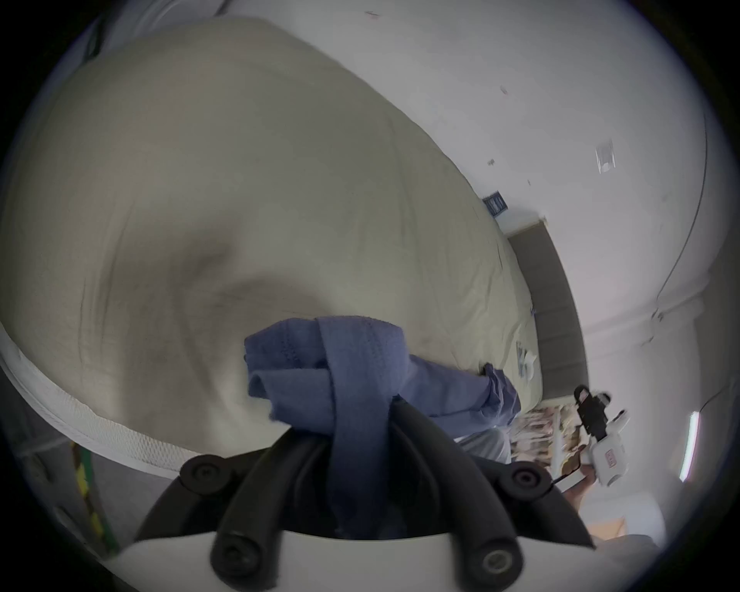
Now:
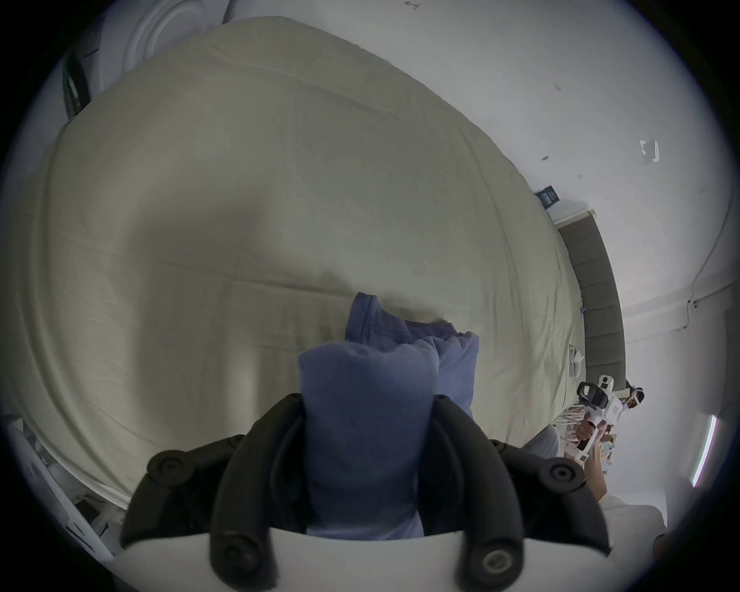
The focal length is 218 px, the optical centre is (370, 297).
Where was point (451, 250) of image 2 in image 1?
[301, 152]
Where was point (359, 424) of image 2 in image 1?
moved
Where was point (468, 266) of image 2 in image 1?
[322, 170]
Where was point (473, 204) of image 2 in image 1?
[358, 144]
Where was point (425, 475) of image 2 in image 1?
on the gripper
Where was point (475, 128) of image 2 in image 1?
[408, 122]
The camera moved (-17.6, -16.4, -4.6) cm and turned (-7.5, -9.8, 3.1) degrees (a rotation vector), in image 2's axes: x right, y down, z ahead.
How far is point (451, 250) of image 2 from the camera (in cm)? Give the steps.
Same point in image 1: (301, 152)
Lens distortion: too large to triangulate
Depth ≈ 28.2 cm
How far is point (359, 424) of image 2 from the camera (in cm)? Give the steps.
Same point in image 1: it moved, so can't triangulate
Depth ≈ 7.7 cm
